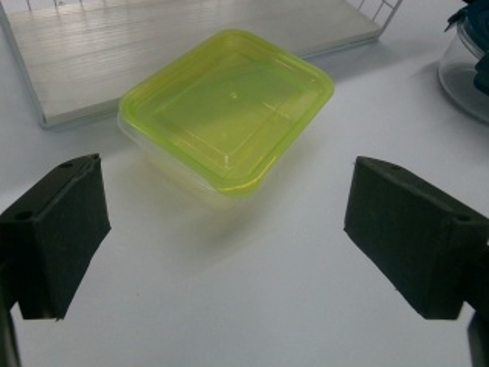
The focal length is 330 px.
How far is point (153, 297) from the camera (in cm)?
20.1
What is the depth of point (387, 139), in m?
0.306
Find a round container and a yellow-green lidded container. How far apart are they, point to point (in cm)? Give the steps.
Round container: pixel (488, 75), depth ≈ 30.6 cm
Yellow-green lidded container: pixel (228, 107), depth ≈ 24.1 cm
Difference in the image plane ≈ 25.1 cm
Depth difference = 30.6 − 24.1 = 6.5 cm
Distance = √(difference in the image plane² + depth difference²) = √(25.1² + 6.5²) = 25.9 cm
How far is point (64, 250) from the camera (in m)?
0.081
